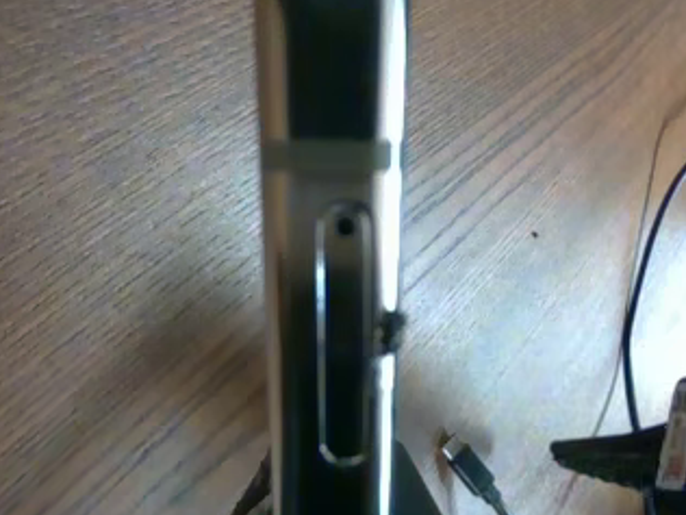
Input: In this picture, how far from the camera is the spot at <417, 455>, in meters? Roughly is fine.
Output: 0.25 meters
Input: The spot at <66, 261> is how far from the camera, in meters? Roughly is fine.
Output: 0.15 meters
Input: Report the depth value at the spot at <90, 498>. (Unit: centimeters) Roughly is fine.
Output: 16 centimeters
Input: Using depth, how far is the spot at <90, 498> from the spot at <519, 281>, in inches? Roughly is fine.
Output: 8 inches
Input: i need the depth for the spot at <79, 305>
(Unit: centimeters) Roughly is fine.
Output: 15 centimeters
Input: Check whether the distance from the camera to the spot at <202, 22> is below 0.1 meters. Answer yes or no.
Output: no
